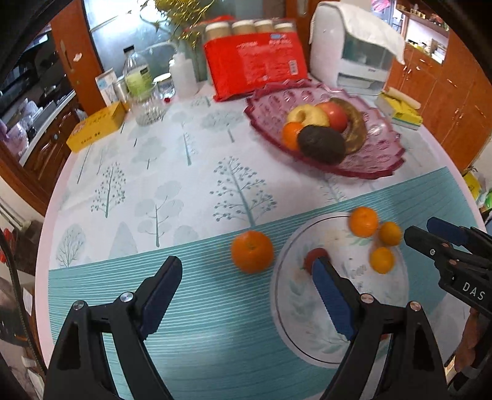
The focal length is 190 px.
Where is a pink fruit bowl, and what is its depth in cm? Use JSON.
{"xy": [267, 110], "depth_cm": 29.9}
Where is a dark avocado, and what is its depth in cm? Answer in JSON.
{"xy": [320, 143], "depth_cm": 20.0}
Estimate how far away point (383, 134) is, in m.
0.26
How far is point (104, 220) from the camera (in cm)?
24.7
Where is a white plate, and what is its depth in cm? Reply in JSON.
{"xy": [301, 318], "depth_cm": 17.6}
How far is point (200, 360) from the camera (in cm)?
15.4
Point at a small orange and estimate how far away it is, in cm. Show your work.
Location: (251, 249)
Edges: (243, 233), (261, 271)
Apparent size = sqrt((261 - 243)**2 + (271 - 233)**2) = 42 px
Real size ~ 4.4 cm
Distance from the camera = focal length * real size / apparent size = 190 * 4.4 / 42 = 19.9 cm
